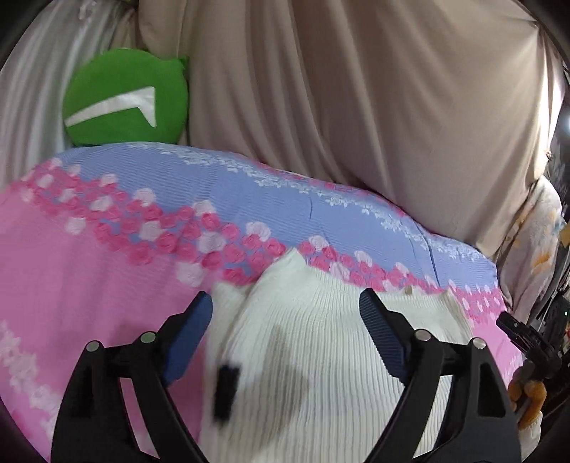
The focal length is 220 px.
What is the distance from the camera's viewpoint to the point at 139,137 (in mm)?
383

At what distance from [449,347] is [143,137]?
1.869ft

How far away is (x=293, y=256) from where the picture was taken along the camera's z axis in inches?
11.27

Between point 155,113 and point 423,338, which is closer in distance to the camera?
point 423,338

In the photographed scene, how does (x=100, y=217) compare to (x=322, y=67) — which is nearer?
(x=100, y=217)

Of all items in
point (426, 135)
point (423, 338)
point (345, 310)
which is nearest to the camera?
point (423, 338)

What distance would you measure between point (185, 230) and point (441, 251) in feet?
2.011

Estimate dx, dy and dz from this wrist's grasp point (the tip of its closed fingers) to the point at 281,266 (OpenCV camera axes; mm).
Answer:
(-2, 7, 133)

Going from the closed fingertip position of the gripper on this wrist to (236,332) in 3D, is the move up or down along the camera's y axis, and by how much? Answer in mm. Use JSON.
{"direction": "down", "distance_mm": 54}

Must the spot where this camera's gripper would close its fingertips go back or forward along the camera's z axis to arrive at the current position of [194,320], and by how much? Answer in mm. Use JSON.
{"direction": "back", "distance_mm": 44}

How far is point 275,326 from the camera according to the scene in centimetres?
19.8

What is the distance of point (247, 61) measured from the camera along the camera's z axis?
1.213 feet

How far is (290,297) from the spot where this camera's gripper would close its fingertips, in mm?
113

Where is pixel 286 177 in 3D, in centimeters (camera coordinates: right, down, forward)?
(0.8, -11.8, 46.3)

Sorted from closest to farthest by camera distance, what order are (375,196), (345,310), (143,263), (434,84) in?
(143,263) → (345,310) → (434,84) → (375,196)

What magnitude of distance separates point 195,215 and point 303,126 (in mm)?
340

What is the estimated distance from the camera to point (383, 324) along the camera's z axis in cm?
8.2

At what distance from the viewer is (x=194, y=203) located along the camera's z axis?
0.295 meters

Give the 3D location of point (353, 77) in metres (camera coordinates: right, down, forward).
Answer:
(0.146, -0.317, 0.351)

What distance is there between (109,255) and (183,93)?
41.5 cm

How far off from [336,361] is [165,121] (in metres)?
0.552

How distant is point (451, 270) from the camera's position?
45.2 cm

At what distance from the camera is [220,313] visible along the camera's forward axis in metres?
0.192

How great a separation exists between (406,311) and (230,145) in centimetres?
51.7

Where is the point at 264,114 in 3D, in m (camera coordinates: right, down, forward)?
(-0.043, -0.276, 0.463)

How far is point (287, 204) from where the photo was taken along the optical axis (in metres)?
0.373

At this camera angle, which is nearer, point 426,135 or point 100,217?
point 100,217
